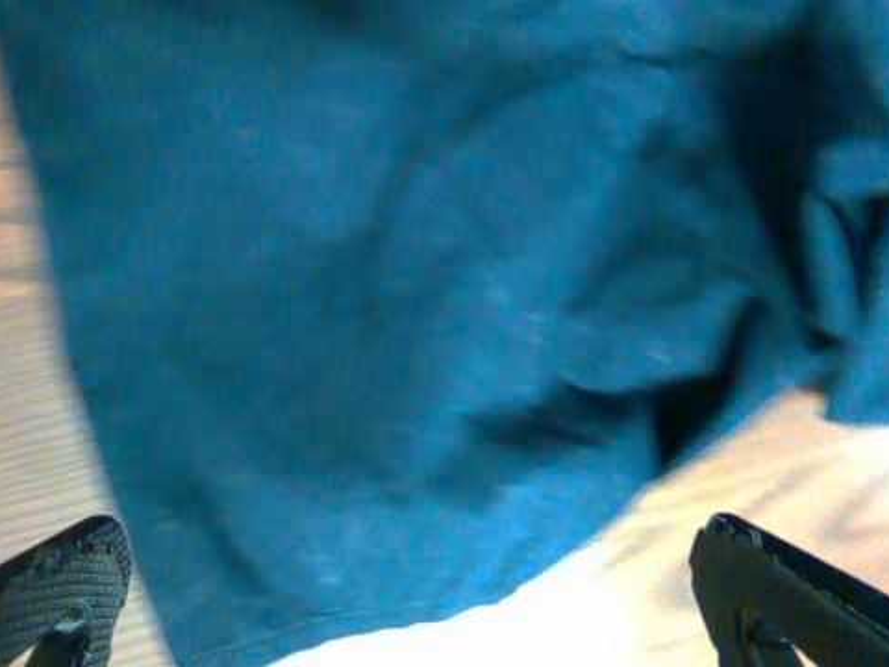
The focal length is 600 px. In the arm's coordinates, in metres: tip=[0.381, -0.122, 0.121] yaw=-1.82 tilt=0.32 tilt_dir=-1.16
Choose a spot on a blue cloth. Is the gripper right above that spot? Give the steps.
Blue cloth: pixel (469, 238)
Spot straight below the gripper: (321, 336)
Error right in the image ≈ 0.055 m
Error up in the image ≈ 0.034 m
Image right, in the arm's axes = (cos(yaw), sin(yaw)) = (cos(-1.82), sin(-1.82)) = (-0.247, -0.969)
Image up, in the arm's axes = (-sin(yaw), cos(yaw)) = (0.969, -0.247)
Move = error right × image right + error up × image up = 0.055 × (-0.247, -0.969) + 0.034 × (0.969, -0.247) = (0.019, -0.062) m
Target = tip + move = (0.381, -0.122) + (0.019, -0.062) = (0.400, -0.184) m
Distance to move = √(0.019² + (-0.062)²) = 0.065 m
Lined up (within 0.02 m)? 0.065 ≥ 0.02, so no
